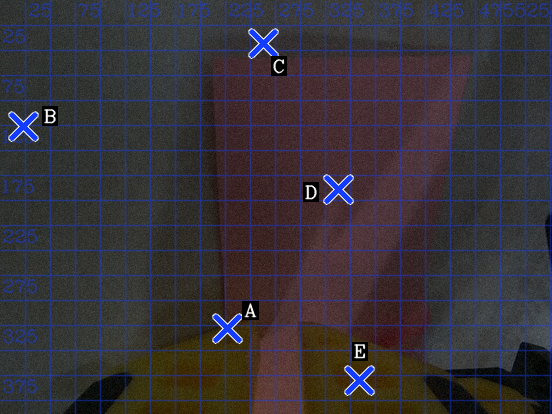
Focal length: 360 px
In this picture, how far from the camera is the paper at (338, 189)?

Roughly 9.8 cm.

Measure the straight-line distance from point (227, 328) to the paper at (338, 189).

Roughly 4.6 cm.

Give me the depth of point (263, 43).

Roughly 7.1 cm.

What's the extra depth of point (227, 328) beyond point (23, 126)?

Roughly 3.4 cm.

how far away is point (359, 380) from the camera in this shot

Roughly 7.2 cm.

